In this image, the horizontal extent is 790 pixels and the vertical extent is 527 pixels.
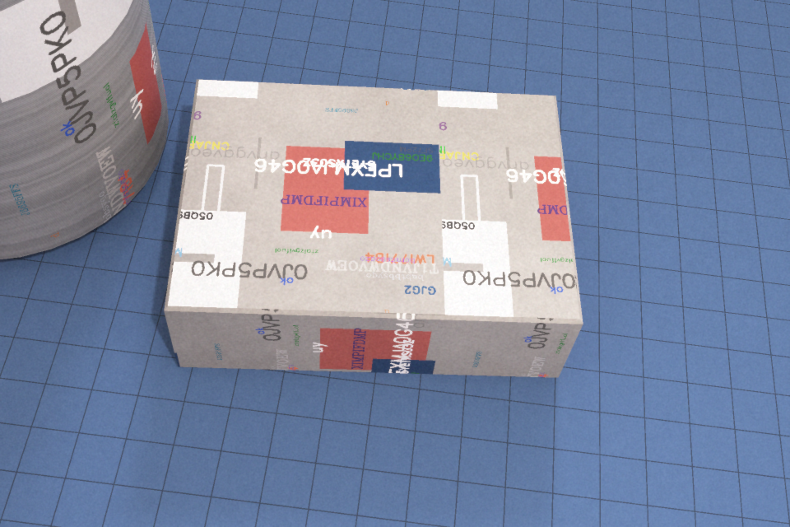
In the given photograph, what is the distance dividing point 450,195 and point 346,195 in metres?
0.02

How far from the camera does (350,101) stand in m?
0.24

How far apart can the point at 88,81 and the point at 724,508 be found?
0.538 ft

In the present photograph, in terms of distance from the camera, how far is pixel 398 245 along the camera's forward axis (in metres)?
0.22

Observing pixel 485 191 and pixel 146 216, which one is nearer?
pixel 485 191

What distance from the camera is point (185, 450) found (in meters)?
0.22

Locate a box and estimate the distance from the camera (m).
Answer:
(373, 232), 0.220 m

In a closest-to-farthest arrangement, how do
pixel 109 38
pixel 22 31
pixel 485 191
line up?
pixel 22 31, pixel 109 38, pixel 485 191

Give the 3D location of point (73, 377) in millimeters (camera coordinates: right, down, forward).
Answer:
(-72, 26, 226)

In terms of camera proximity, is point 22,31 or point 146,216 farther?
point 146,216

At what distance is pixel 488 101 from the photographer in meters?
0.24

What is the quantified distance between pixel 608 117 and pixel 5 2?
0.16 metres

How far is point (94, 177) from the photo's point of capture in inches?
8.97

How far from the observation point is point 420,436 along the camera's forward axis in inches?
8.83

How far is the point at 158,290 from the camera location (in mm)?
240

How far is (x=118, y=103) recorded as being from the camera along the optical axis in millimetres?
221

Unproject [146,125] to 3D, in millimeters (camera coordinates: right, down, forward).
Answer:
(-59, -33, 238)

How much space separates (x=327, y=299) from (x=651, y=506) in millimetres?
84
